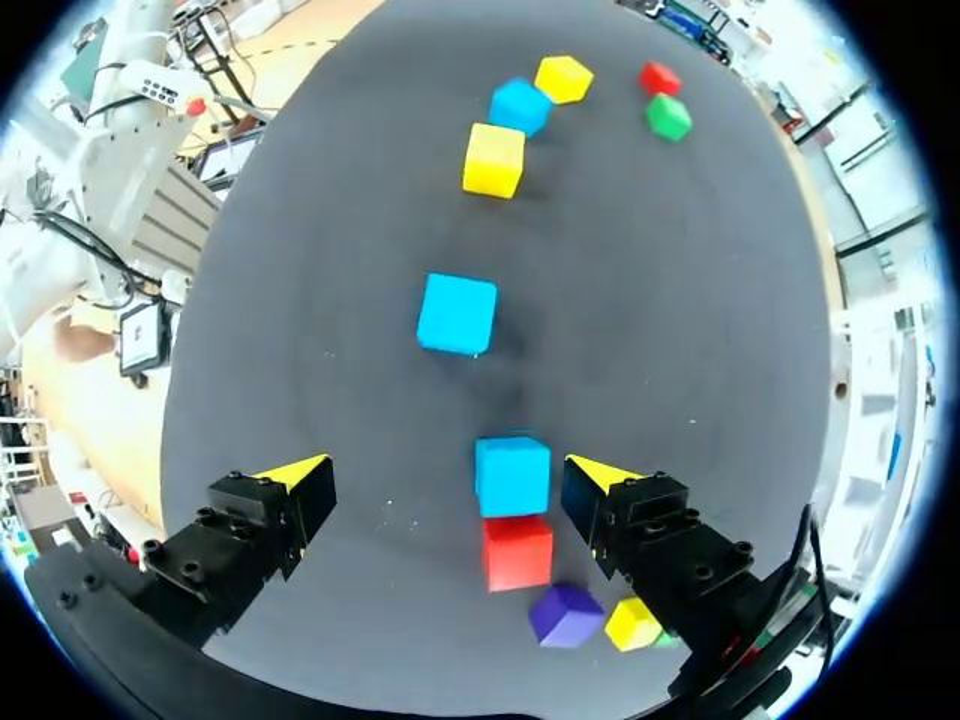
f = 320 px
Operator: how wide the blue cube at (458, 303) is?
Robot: 3.0cm.
